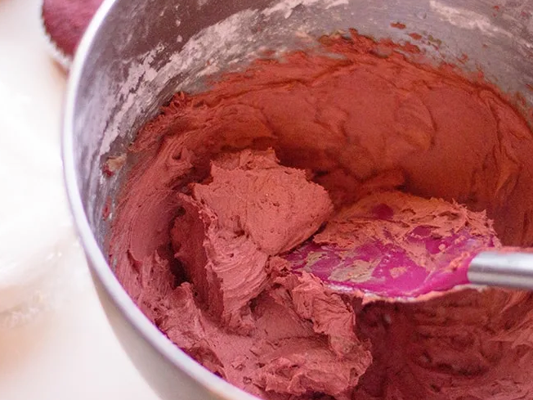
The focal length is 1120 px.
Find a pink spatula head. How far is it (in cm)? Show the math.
Position in the image: (396, 247)
Edge pixels: (287, 258), (494, 235)
Size in pixels = √((494 - 287)² + (258 - 235)²) = 208 px
Physical size ≈ 7.8 cm
Distance = focal length · physical size / size in pixels = 1120 · 7.8 / 208 = 42.0 cm
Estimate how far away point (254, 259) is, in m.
0.414
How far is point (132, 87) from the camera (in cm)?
38.2
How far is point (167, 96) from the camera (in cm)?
40.3
